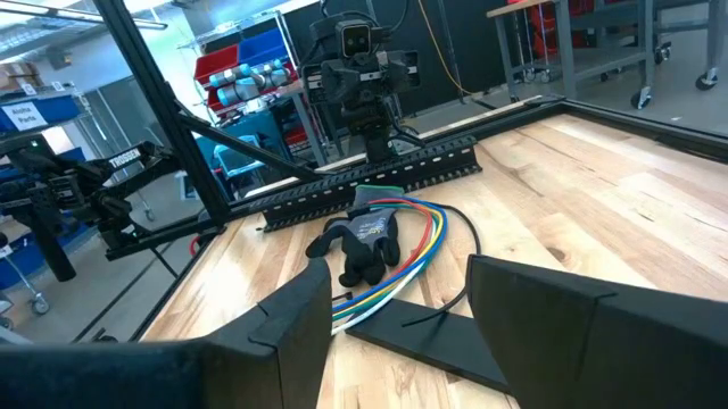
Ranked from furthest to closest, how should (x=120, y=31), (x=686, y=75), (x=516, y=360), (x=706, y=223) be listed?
(x=686, y=75) → (x=120, y=31) → (x=706, y=223) → (x=516, y=360)

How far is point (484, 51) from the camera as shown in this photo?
4540mm

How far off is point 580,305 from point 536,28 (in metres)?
4.755

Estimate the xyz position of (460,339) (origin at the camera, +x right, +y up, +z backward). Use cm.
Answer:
(7.8, -10.9, -30.0)

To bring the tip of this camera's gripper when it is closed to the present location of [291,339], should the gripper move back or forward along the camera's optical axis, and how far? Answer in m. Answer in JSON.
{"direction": "back", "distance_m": 0.047}

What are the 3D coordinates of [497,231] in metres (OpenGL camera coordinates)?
(0.154, -0.028, -0.428)

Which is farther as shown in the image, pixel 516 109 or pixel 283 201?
pixel 516 109

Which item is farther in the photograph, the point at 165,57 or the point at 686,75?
the point at 165,57

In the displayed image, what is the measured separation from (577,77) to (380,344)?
133.69 inches

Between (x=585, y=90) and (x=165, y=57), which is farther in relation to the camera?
(x=165, y=57)

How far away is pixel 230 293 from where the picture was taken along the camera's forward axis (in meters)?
0.501

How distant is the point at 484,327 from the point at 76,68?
5.955m

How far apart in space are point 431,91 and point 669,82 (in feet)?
7.903

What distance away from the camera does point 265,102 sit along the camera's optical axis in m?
2.707

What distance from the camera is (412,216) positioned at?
0.531 meters

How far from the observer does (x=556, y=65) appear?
3.444m

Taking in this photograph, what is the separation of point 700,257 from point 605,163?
8.53 inches

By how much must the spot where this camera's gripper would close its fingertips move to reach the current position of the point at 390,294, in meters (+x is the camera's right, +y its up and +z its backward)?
(0.015, -0.070, -0.259)

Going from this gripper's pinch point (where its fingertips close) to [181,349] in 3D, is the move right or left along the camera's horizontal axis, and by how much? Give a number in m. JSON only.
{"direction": "left", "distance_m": 0.028}

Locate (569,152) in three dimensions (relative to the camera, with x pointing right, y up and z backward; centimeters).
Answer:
(30.7, 8.1, -55.0)

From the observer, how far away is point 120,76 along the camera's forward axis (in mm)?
4604

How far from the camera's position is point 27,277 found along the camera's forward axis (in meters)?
3.651

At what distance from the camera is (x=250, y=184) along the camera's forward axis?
9.768 ft

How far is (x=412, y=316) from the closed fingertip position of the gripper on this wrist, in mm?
249

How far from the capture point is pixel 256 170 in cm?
293.0

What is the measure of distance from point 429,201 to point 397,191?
81 millimetres

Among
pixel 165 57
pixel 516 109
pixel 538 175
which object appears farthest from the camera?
pixel 165 57
